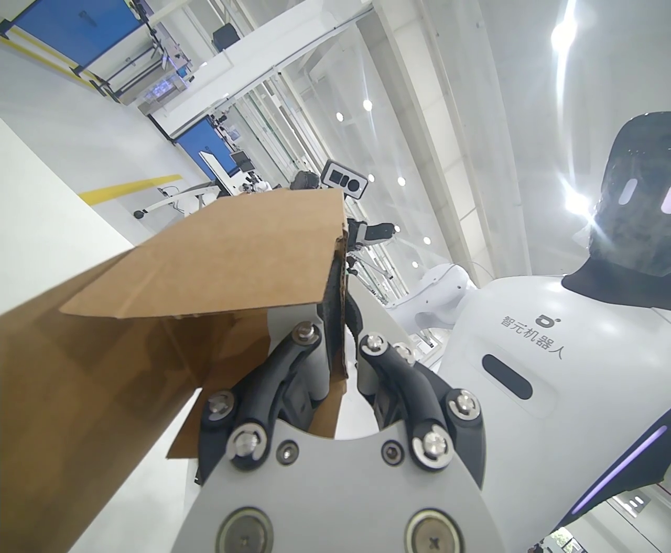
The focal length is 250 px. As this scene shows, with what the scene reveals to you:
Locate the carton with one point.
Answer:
(209, 262)

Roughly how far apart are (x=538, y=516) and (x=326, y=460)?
37.4 centimetres

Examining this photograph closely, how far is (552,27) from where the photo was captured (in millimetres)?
2190

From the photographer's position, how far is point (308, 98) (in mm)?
5461

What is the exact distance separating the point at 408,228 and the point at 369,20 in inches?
156.92

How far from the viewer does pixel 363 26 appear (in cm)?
387.4

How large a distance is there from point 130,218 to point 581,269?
266.1cm

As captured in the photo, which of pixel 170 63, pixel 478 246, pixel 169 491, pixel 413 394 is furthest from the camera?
pixel 478 246

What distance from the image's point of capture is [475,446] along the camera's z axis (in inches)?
2.42

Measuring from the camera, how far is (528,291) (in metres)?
0.352

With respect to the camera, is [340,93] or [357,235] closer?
[357,235]

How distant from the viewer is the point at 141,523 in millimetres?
224

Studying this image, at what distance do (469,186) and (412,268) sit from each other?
2.544 metres

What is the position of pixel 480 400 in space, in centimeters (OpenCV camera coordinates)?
(17.6, 15.8, 31.4)

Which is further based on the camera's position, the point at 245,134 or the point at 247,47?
the point at 245,134

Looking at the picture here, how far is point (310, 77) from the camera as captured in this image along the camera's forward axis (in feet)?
17.388

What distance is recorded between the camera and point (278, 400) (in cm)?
7.4

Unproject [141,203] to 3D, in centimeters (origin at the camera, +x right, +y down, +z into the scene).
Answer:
(-189.0, -69.0, 227.5)
